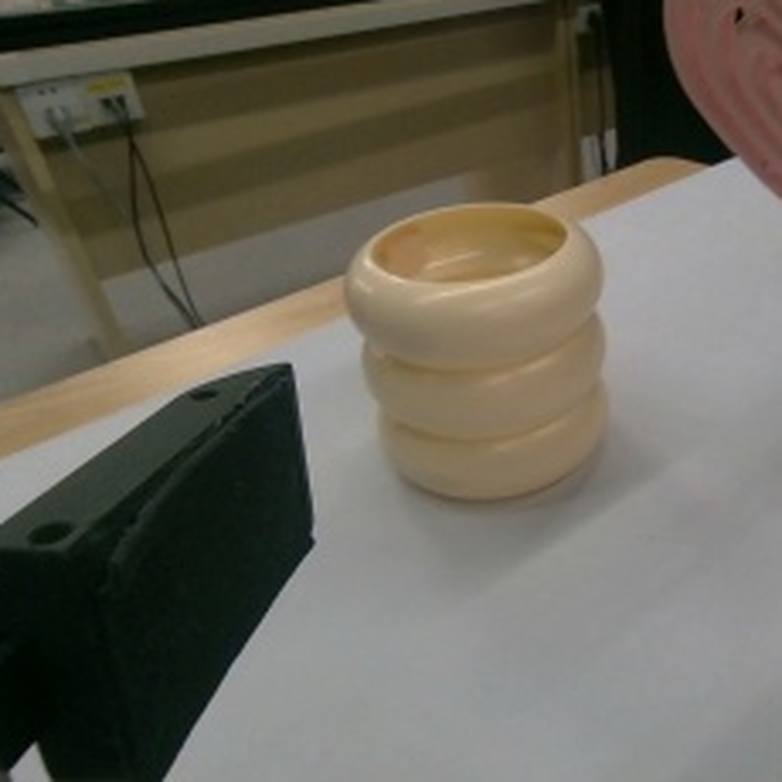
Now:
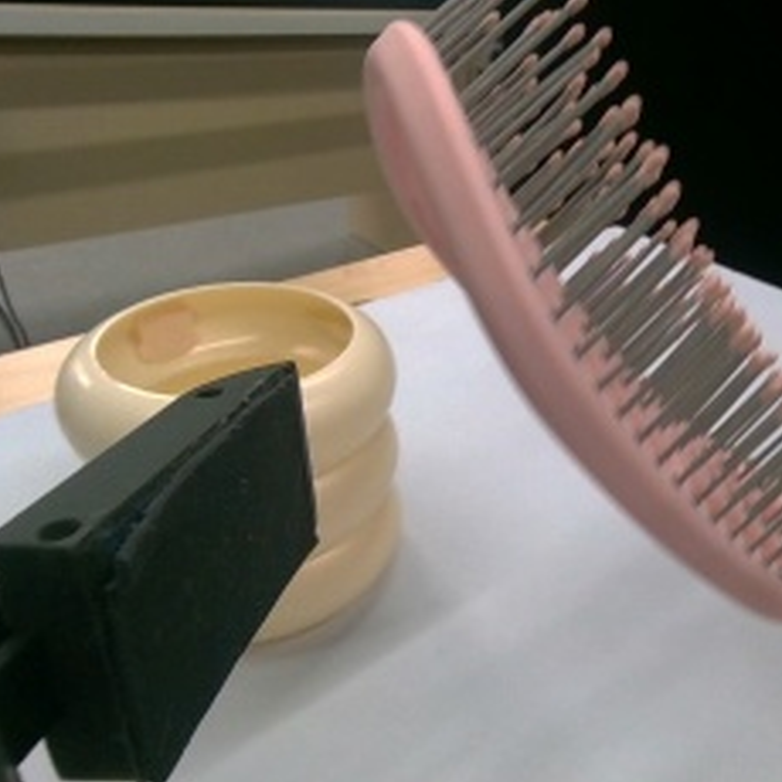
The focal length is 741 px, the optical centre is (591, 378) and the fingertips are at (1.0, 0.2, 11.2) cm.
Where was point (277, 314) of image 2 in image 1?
[492, 232]
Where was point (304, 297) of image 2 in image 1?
[520, 213]
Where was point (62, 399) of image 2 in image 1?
[353, 306]
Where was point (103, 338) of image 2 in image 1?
[372, 253]
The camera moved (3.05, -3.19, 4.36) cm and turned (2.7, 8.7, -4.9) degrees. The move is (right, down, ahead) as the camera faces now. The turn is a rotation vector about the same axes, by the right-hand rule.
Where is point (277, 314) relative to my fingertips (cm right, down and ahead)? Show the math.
In image 1: (492, 232)
Lens distortion: small
Without the rotation = (492, 232) rotated by (-2.7, -8.7, 4.9) degrees = (388, 251)
Disparity in x = 388 - 277 = 111 px
Pixels from centre = 388 - 591 = -203 px
Depth = (focal length * move right - pixels from centre * move ahead) / disparity = (741 * 3.05 - (-203) * 4.36) / 111 = (2260.05 - (-885.08)) / 111 = 3145.13 / 111 = 28.3 cm
Right of the camera = (x - centre x) * depth / focal length = (277 - 591) * 28.3 / 741 = -12.0 cm
Down from the camera = (y - centre y) * depth / focal length = (314 - 378) * 28.3 / 741 = -2.4 cm
From the fingertips = (right, down, depth) - fingertips = (-12.0, -2.4, 28.3) - (1.0, 0.2, 11.2) = (-13.0, -2.6, 17.1) cm
Between the fingers? no
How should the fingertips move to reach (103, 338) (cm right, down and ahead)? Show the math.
In image 1: (372, 253)
Lens distortion: small
Without the rotation = (372, 253) rotated by (-2.7, -8.7, 4.9) degrees = (256, 258)
Disparity in x = 256 - 103 = 153 px
Pixels from centre = 256 - 591 = -335 px
Depth = (focal length * move right - pixels from centre * move ahead) / disparity = (741 * 3.05 - (-335) * 4.36) / 153 = (2260.05 - (-1460.6)) / 153 = 3720.65 / 153 = 24.3 cm
Right of the camera ≈ -16.2 cm
Down from the camera ≈ -1.3 cm
From the fingertips = (right, down, depth) - fingertips = (-16.2, -1.3, 24.3) - (1.0, 0.2, 11.2) = (-17.2, -1.5, 13.1) cm
Between the fingers? no
